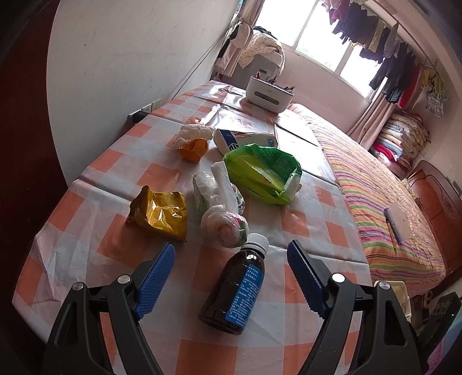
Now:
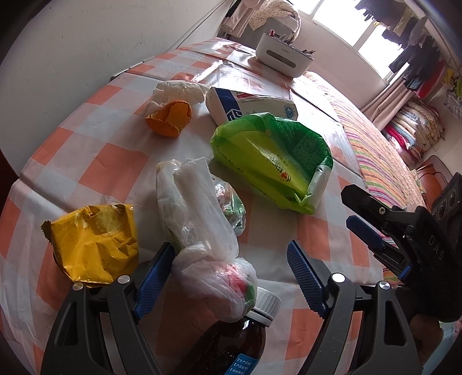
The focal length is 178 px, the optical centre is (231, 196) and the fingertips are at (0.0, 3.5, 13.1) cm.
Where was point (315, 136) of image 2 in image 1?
[288, 156]
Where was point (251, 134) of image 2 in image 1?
[245, 157]
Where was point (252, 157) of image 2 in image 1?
[247, 170]
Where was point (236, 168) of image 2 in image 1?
[238, 176]
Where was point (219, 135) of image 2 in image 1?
[226, 158]
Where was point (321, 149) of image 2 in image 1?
[293, 164]
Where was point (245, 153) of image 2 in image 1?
[243, 168]
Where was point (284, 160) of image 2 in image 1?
[267, 171]
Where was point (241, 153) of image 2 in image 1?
[240, 168]
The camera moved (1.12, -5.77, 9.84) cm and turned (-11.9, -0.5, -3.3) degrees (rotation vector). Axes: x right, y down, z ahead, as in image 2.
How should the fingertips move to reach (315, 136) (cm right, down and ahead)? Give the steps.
Match in image 1: (288, 156)
Lens distortion: too large to triangulate
Estimated depth: about 19.0 cm
Right of the camera: about 10.3 cm
Down from the camera: about -7.2 cm
From the fingertips = (right, down, depth) - fingertips = (10.3, -7.2, 19.0) - (0.0, 3.5, 13.1) = (10.3, -10.7, 5.9) cm
If I closed now, would that point be between the fingertips? no
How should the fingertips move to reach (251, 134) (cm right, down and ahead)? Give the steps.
Match in image 1: (245, 157)
Lens distortion: small
Corrected for the turn = (245, 157) rotated by (11.9, 0.5, 3.3) degrees = (251, 117)
Disparity in y = 117 - 134 = -17 px
Pixels from centre = 117 - 196 = -79 px
Depth = (focal length * move down - pixels from centre * move ahead) / disparity = (178 * (-5.77) - (-79) * 9.84) / (-17) = (-1027.06 - (-777.36)) / (-17) = -249.7 / (-17) = 14.7 cm
Right of the camera: about 1.8 cm
Down from the camera: about -5.3 cm
From the fingertips = (right, down, depth) - fingertips = (1.8, -5.3, 14.7) - (0.0, 3.5, 13.1) = (1.8, -8.8, 1.6) cm
If I closed now, would that point be between the fingertips? no
